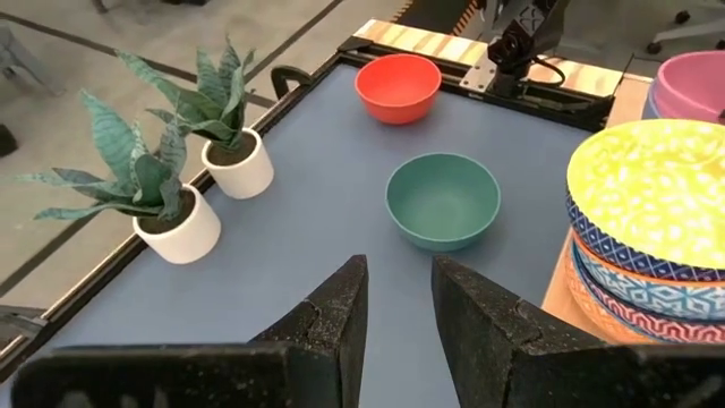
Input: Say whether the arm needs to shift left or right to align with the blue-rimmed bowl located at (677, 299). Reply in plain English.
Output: Easy: right.
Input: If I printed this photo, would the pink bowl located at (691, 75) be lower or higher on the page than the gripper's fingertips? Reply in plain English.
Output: In the photo, the pink bowl located at (691, 75) appears higher than the gripper's fingertips.
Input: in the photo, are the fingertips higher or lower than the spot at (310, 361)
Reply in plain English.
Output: The fingertips are higher in the photo.
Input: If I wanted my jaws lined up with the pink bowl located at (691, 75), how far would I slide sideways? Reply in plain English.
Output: Around 304 millimeters right.
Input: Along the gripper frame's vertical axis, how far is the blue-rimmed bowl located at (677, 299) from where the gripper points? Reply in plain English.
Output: Just 62 millimeters down.
